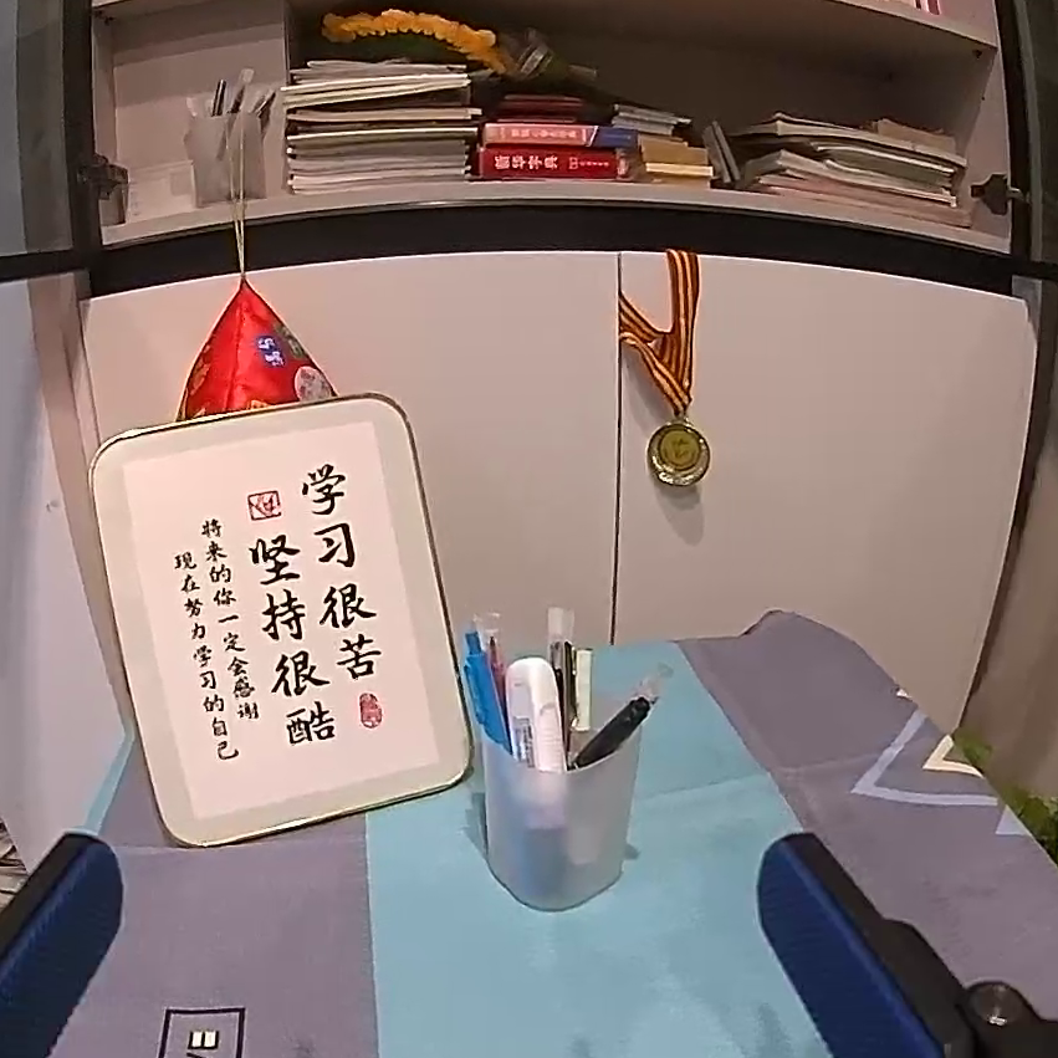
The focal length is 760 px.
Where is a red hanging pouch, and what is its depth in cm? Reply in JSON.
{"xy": [254, 359], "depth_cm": 59.4}
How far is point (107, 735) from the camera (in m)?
0.790
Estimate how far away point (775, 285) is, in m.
0.654
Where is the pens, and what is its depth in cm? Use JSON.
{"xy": [546, 695], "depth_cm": 35.1}
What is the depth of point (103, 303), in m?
0.639
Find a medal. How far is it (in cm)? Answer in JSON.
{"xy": [679, 453], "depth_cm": 71.6}
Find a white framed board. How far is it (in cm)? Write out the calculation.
Pixel: (279, 621)
Opposite edges: (241, 412), (319, 822)
Span in the image = √((319 − 241)² + (822 − 412)²) = 417 px
Actual span ≈ 24.5 cm
Distance from the camera = focal length × actual span ÷ span in the image = 760 × 24.5 ÷ 417 = 44.7 cm
